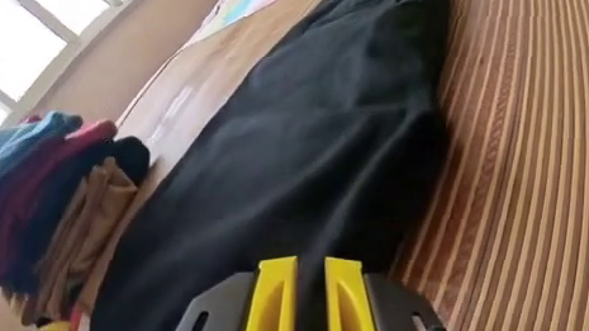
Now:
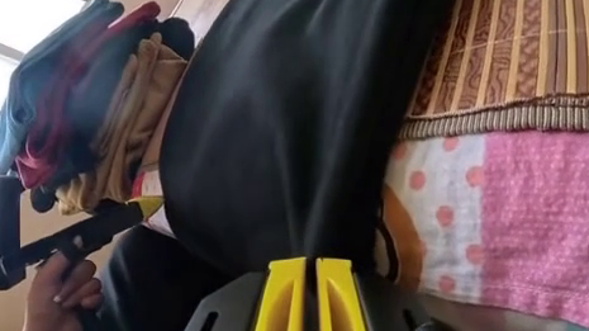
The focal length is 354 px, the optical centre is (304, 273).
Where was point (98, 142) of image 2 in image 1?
[41, 265]
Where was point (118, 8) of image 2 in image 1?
[76, 123]
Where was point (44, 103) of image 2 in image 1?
out of view
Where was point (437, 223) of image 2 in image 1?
out of view
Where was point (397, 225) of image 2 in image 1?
out of view
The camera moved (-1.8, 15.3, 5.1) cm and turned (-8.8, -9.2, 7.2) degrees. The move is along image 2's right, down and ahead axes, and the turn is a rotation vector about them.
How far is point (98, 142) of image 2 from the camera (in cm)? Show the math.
In image 1: (41, 265)
Lens distortion: too large to triangulate
Estimated depth ≈ 45.6 cm
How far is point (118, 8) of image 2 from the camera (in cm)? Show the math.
In image 1: (76, 123)
Lens distortion: too large to triangulate
Estimated depth ≈ 42.4 cm
